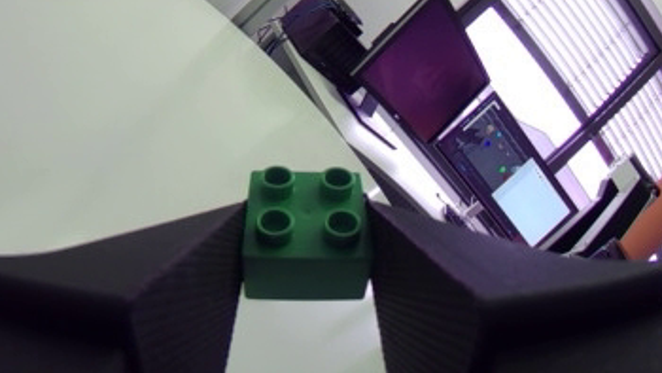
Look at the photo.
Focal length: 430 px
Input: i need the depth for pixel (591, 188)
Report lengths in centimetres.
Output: ~259cm
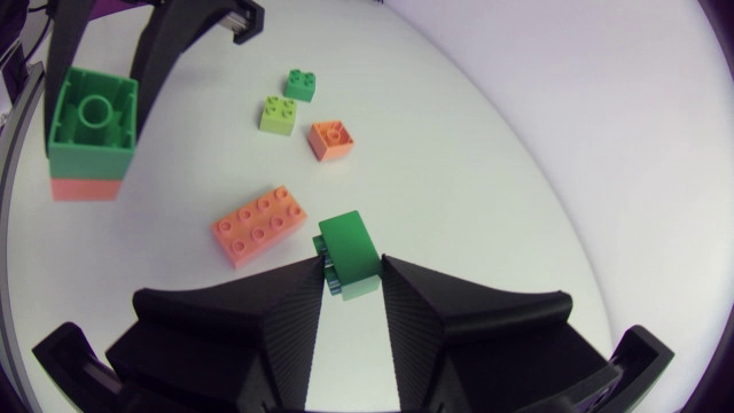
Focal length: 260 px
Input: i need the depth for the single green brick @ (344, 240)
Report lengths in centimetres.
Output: ~12cm
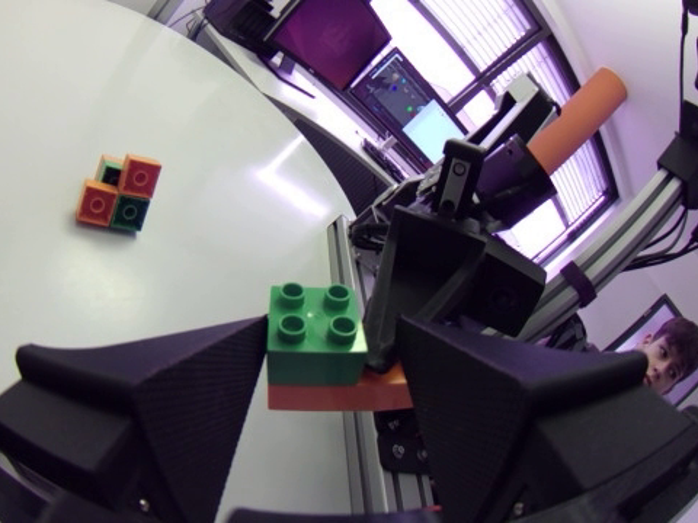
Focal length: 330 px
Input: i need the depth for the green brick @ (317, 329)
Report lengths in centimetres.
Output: ~11cm
